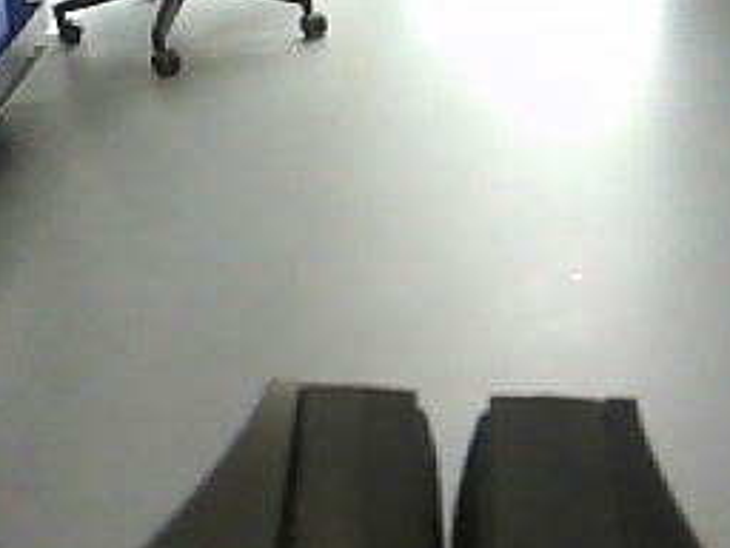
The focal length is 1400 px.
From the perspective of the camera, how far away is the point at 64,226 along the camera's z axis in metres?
2.473

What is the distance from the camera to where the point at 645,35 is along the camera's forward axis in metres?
3.034

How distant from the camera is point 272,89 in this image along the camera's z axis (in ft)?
9.734

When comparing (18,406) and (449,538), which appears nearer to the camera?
(449,538)

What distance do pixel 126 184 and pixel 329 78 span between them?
58.7 centimetres

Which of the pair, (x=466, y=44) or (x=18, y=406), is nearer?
(x=18, y=406)

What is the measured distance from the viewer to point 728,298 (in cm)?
203.7

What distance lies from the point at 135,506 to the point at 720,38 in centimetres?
178.8

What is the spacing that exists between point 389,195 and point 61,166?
67.8 centimetres

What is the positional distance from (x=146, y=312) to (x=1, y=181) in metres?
0.650

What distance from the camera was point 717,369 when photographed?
188.3 centimetres

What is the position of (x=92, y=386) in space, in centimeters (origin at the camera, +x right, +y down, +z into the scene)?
(-38.1, 15.6, 200.0)

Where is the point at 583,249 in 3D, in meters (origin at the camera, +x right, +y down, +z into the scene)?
(0.343, -0.038, 2.214)

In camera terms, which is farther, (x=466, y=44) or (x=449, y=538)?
(x=466, y=44)

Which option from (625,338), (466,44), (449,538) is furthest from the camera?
(466,44)

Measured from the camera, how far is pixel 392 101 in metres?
2.835

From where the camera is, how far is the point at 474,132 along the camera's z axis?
104.74 inches

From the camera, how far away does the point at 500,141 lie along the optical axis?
2.607m

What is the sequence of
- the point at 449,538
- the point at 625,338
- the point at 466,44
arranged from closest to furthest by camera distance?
the point at 449,538 < the point at 625,338 < the point at 466,44

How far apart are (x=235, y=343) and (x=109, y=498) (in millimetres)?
365

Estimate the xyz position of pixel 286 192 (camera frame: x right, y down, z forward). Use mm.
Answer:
(-141, -145, 2506)

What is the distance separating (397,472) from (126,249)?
7.543ft

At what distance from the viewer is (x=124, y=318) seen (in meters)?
2.159
